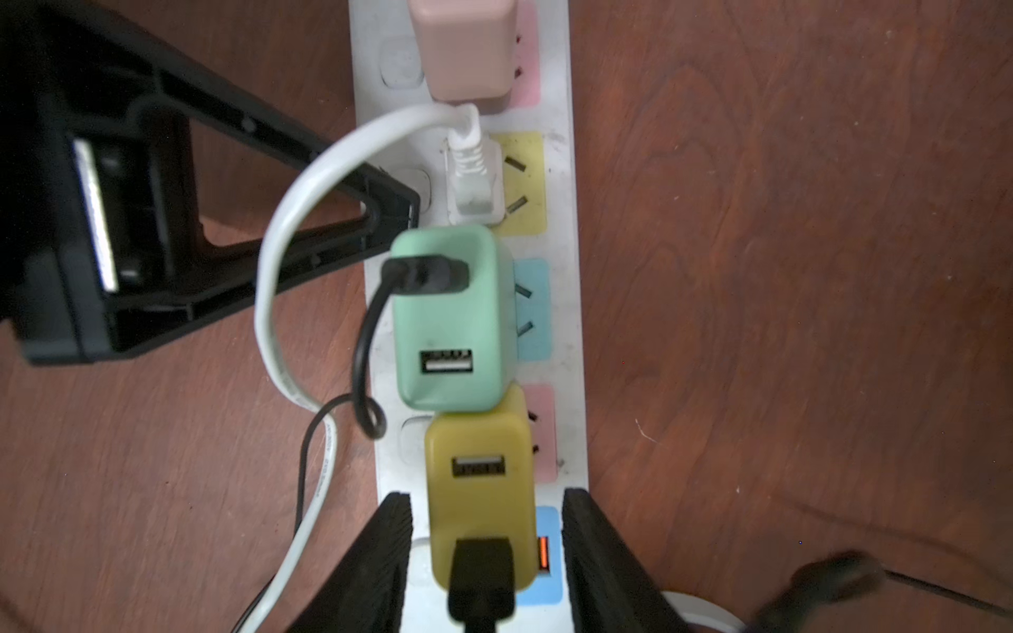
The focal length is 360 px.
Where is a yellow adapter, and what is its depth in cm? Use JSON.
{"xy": [480, 462], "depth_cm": 8.2}
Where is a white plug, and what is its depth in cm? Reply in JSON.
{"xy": [476, 201], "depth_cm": 11.1}
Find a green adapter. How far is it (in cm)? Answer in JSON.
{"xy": [455, 331], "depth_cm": 8.1}
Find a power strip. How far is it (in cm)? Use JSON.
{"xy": [532, 130], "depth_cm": 12.5}
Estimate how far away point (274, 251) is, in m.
0.079
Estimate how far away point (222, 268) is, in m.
0.092
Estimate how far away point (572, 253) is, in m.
0.127
